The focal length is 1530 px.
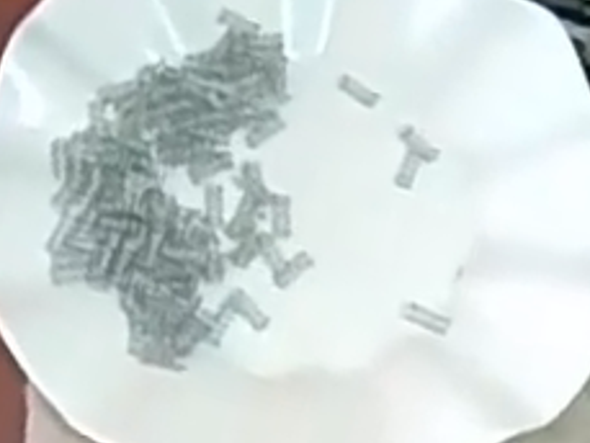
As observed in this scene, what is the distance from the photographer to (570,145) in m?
0.453

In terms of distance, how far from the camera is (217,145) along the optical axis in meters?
0.461

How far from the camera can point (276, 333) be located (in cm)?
43.8

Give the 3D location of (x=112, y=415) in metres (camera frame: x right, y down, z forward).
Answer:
(-0.050, 0.053, 0.416)

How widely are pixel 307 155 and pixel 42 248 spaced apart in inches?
3.39

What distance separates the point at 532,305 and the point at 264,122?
99 mm

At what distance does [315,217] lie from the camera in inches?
17.92

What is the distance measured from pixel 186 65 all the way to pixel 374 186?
0.069 meters

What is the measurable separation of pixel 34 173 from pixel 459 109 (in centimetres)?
13.0

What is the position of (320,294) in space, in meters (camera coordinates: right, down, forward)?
(0.007, 0.021, 0.445)

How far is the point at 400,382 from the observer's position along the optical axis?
43.0 cm

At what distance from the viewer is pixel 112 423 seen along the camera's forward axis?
41.5 centimetres

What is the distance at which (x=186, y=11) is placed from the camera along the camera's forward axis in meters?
0.474

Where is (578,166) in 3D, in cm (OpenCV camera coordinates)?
(8.3, -1.6, 44.9)

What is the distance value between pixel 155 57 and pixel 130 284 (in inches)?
2.95

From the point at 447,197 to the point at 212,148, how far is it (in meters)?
0.072

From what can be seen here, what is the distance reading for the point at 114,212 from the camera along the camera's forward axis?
44.3 cm

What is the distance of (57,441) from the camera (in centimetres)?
42.0
